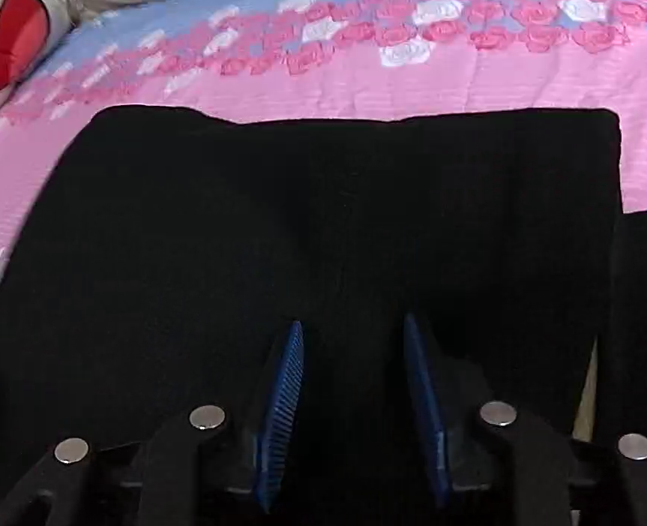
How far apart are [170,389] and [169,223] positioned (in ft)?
0.218

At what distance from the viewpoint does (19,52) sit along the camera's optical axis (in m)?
0.573

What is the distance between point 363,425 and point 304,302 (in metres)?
0.042

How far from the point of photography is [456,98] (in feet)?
0.761

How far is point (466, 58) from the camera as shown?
0.249m

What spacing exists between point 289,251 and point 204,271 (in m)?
0.034

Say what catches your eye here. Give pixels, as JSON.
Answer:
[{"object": "pants", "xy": [321, 232]}]

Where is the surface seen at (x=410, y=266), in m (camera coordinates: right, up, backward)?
(0.025, -0.001, -0.130)

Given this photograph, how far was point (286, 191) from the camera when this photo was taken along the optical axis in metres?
0.160

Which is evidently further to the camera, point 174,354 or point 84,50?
point 84,50

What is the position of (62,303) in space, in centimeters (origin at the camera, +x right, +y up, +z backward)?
(-11.4, -2.0, -17.7)

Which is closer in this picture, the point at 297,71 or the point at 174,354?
the point at 174,354

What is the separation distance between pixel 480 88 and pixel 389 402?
0.189 meters

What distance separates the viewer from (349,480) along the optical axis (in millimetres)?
107

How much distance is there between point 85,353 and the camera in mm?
161

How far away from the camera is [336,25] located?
1.072ft

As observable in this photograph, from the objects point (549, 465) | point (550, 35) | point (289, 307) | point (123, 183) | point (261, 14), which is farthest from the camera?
point (261, 14)

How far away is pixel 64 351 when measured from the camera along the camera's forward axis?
164mm
